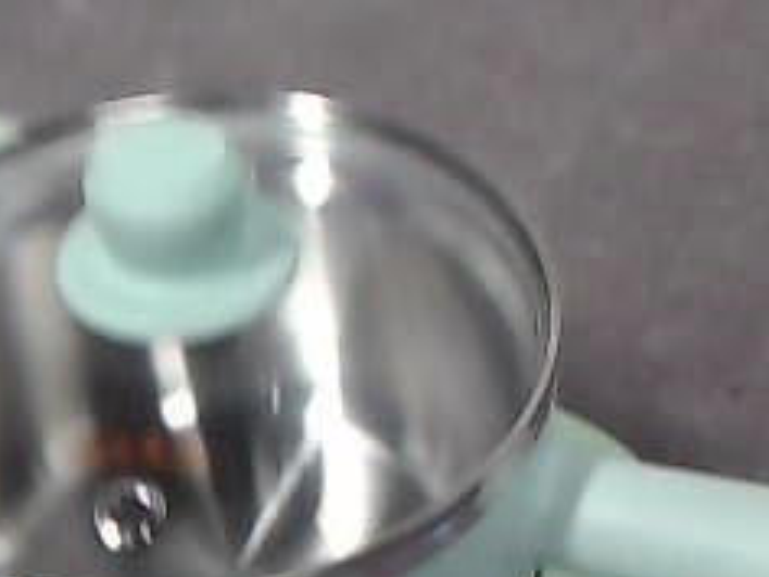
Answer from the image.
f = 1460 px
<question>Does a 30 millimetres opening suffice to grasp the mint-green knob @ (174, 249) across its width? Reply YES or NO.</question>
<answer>NO</answer>
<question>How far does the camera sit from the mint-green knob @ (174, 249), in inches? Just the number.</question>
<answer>11.3</answer>
